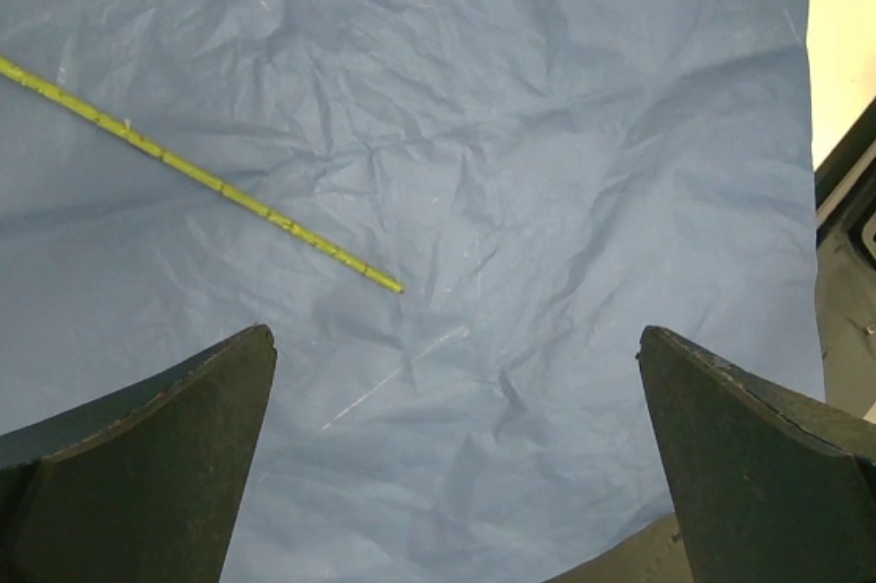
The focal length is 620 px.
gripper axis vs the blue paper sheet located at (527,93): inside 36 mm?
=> No.
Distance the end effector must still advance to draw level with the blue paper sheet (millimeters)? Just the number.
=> 189
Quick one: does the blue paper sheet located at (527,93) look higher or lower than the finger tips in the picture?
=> Higher.
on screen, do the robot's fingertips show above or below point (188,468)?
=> Above.
